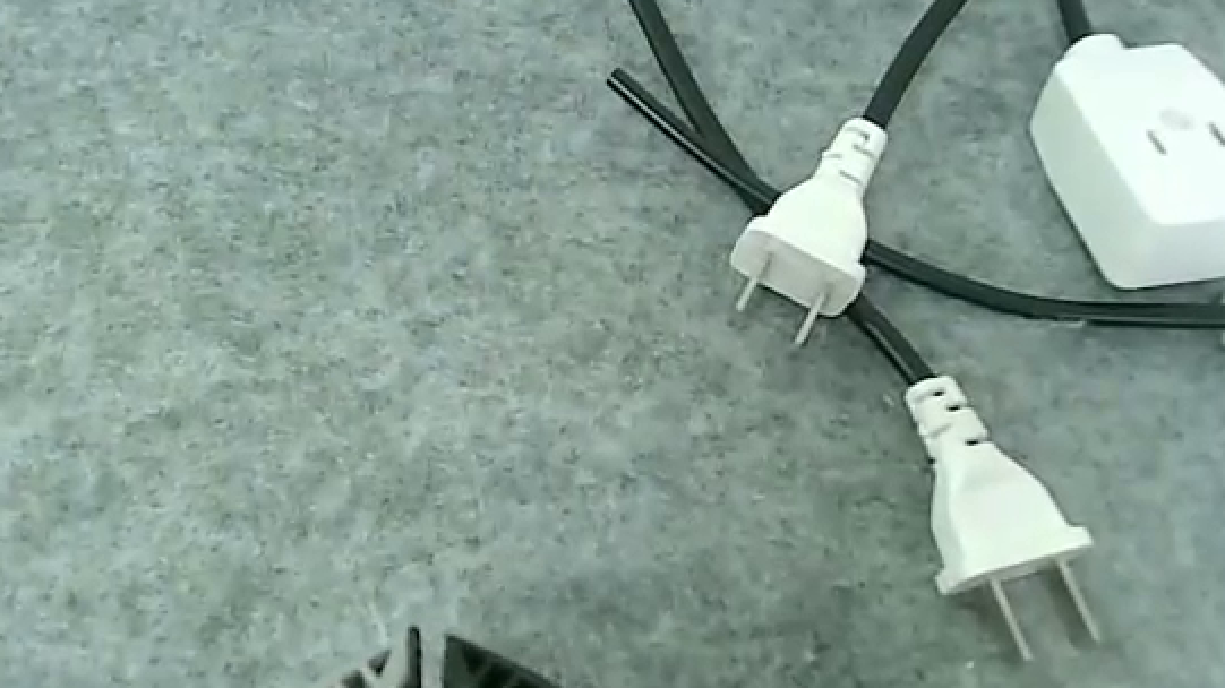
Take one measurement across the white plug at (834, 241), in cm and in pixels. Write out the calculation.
Physical size ≈ 2.1 cm
Edges: (784, 193), (864, 270)
Size in pixels = sqrt((864 - 784)^2 + (270 - 193)^2) = 111 px
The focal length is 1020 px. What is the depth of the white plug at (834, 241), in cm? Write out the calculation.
Distance from the camera = focal length * physical size / size in pixels = 1020 * 2.1 / 111 = 19.3 cm
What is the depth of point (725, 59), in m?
0.231
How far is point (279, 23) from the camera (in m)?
0.238
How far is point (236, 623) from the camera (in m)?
0.184
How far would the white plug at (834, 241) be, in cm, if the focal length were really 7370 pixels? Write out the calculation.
Distance from the camera = focal length * physical size / size in pixels = 7370 * 2.1 / 111 = 139.4 cm
